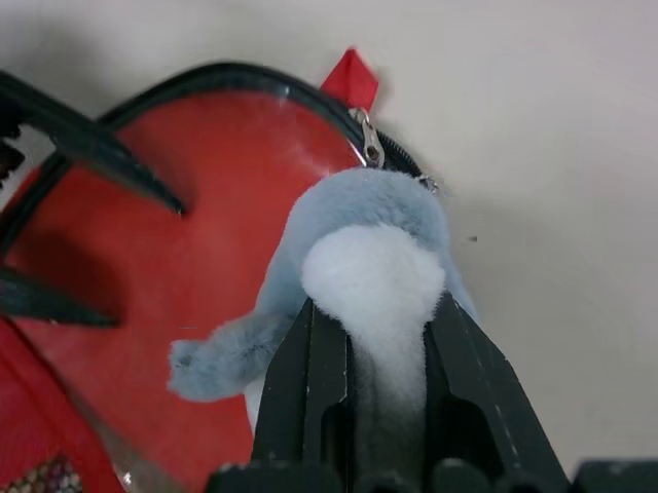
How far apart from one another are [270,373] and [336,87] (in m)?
0.147

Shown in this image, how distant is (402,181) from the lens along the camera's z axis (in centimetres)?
8.5

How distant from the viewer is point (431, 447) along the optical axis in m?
0.065

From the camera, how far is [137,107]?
7.20 inches

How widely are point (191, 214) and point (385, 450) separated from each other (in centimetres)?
13.3

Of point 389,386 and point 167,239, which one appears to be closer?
point 389,386

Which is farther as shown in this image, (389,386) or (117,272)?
(117,272)

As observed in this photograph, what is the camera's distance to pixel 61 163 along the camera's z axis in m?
0.176

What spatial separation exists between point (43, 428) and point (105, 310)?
4.9 cm

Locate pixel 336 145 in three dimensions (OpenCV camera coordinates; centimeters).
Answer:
(0.6, -4.2, 17.0)

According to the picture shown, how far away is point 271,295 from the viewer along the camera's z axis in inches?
3.81

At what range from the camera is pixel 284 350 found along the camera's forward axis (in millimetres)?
70

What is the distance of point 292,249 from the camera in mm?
88

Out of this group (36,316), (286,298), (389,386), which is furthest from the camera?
(36,316)

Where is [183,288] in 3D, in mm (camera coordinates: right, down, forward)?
(-56, 17, 163)

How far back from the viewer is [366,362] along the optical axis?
0.224 feet

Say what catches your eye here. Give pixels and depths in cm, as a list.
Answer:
- fluffy blue-grey plush charm (360, 248): 7.0 cm
